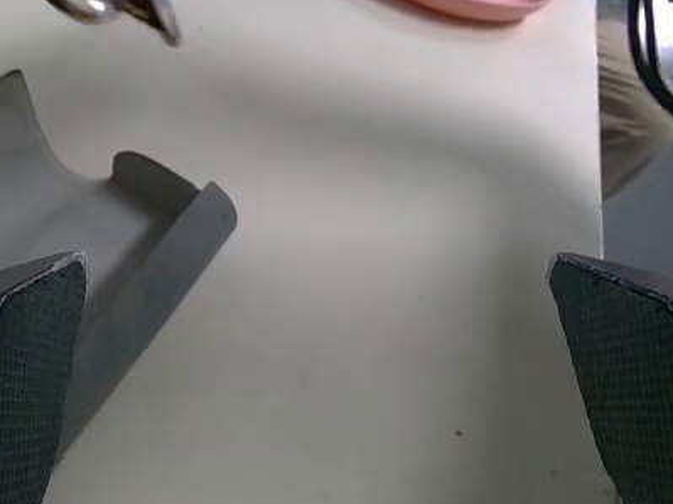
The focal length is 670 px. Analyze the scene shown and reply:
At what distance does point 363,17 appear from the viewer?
48.5 centimetres

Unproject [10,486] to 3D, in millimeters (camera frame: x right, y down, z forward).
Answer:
(-35, 26, 70)

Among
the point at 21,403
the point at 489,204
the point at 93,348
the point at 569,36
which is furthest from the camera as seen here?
the point at 569,36

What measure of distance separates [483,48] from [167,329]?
0.36 m

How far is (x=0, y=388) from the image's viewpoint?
6.9 centimetres

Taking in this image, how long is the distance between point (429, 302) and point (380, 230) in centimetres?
4.5

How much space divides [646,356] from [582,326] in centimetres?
1.7

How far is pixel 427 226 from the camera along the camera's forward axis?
34.2 cm

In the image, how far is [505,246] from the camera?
35.2cm

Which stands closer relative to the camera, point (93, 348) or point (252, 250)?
point (93, 348)

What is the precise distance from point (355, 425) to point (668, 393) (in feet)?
0.59

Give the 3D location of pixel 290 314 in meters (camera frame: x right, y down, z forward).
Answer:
(-0.019, 0.025, 0.274)

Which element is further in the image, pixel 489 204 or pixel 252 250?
pixel 489 204

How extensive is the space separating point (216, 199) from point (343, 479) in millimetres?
115

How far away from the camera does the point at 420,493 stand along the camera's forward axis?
239mm

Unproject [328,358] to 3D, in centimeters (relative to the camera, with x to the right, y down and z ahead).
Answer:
(-0.4, 4.1, 26.5)

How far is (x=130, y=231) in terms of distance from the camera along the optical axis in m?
0.28

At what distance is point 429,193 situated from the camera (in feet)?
1.19

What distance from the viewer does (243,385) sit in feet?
0.80

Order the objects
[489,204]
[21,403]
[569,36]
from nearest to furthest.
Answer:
1. [21,403]
2. [489,204]
3. [569,36]

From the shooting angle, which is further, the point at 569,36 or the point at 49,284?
the point at 569,36

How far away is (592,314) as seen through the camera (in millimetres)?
97

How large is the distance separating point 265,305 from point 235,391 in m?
0.04
